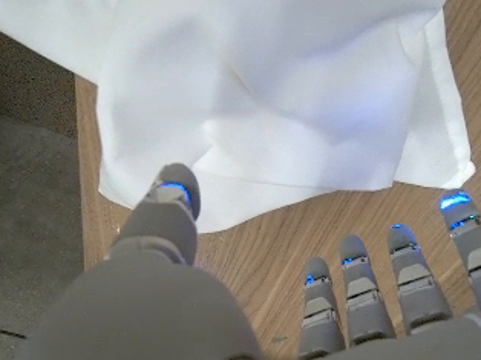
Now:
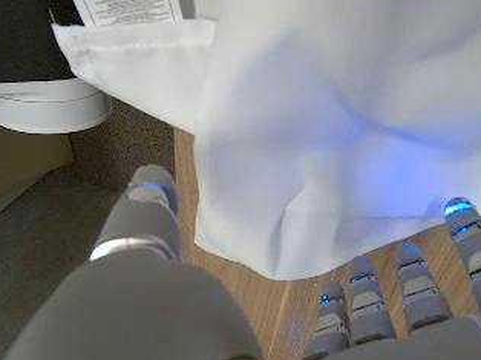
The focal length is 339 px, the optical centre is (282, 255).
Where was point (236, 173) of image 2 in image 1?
[141, 134]
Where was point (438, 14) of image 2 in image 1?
[318, 24]
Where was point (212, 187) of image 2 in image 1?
[118, 141]
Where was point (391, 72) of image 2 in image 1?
[280, 65]
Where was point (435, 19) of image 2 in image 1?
[316, 27]
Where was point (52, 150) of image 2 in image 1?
out of view
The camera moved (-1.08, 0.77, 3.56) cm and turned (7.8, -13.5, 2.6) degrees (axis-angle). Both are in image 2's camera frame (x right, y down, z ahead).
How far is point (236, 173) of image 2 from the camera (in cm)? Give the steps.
In image 1: (141, 134)
Lens distortion: small, but non-square pixels can throw off triangulation
Estimated depth: about 19.5 cm
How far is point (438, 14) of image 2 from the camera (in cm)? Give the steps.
In image 1: (318, 24)
Lens distortion: small, but non-square pixels can throw off triangulation
Estimated depth: about 14.8 cm
